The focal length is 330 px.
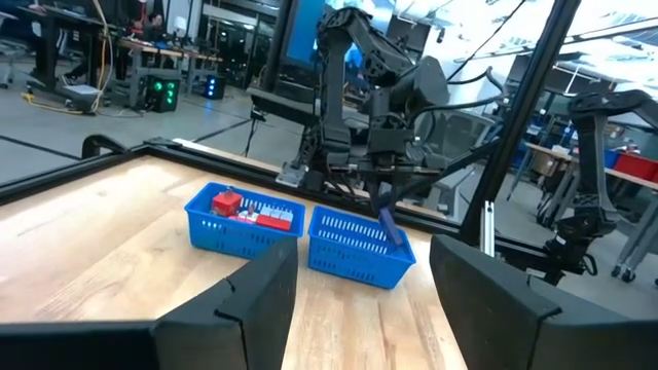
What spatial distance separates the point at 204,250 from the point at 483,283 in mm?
419

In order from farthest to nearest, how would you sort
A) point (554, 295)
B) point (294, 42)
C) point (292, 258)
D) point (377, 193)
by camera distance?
point (294, 42), point (377, 193), point (292, 258), point (554, 295)

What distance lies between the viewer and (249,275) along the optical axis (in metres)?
0.076

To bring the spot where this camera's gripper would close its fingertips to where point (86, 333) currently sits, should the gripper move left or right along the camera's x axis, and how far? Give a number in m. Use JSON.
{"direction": "left", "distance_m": 0.036}

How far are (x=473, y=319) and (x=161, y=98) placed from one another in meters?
5.174

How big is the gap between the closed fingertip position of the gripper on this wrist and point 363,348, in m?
0.285

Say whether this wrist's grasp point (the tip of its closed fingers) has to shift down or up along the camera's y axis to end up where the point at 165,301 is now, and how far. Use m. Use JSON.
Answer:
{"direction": "down", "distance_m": 0.095}

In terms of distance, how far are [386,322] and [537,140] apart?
16.183ft

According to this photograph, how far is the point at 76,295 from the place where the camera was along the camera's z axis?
311mm

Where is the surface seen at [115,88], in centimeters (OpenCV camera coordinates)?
(-281.2, -129.9, 429.3)

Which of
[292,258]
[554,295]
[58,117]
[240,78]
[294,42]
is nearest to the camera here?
[554,295]

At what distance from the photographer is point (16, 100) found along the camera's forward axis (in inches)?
131.18

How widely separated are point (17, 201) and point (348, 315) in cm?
44.0

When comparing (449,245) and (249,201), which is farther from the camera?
(249,201)

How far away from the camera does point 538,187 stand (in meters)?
4.746

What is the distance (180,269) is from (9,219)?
8.22 inches

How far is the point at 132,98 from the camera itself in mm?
4264

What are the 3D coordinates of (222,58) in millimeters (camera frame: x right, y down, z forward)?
(-1674, -2002, 5081)

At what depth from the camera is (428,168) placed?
508mm

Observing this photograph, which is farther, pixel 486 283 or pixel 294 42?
pixel 294 42

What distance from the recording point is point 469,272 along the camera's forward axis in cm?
8.1

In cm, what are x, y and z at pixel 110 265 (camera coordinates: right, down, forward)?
(-24.3, 8.4, 36.2)

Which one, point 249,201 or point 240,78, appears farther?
point 240,78

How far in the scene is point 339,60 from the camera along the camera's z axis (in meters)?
0.690

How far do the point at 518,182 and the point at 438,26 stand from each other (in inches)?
97.79

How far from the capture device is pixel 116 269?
1.173 ft

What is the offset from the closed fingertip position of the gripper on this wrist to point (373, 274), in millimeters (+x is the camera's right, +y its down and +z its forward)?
(46, 97, 338)
